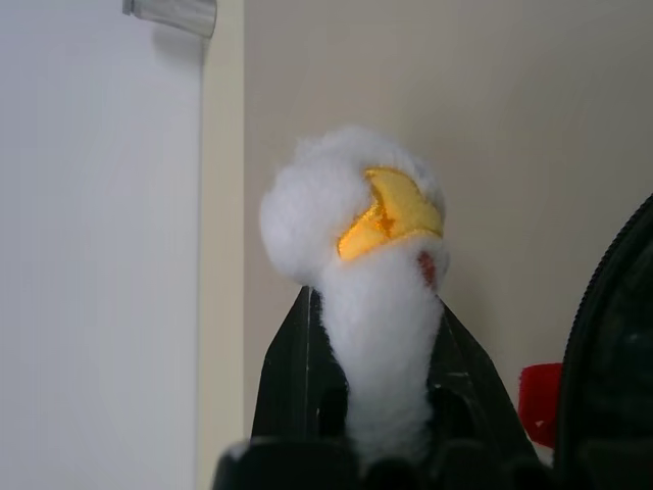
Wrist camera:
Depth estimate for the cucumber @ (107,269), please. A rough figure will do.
I'd need a view that shows the cucumber, and this one doesn't.
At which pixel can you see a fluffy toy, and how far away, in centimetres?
(357,295), 6cm
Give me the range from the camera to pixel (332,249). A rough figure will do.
about 7cm
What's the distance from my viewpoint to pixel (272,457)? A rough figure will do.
about 5cm
